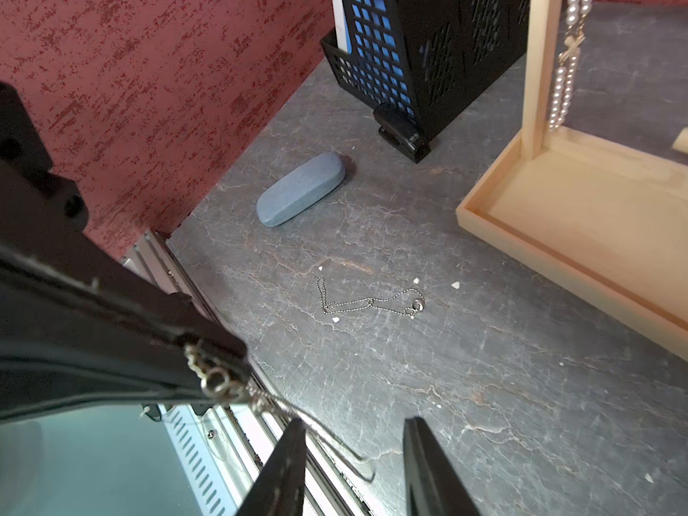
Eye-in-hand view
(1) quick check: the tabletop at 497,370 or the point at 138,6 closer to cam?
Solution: The tabletop at 497,370.
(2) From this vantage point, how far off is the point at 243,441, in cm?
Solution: 41.0 centimetres.
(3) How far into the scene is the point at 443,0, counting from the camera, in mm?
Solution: 354 millimetres.
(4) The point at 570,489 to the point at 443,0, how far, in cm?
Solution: 46.8 centimetres.
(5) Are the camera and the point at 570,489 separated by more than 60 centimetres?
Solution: Nope.
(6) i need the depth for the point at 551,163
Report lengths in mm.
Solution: 395 millimetres.
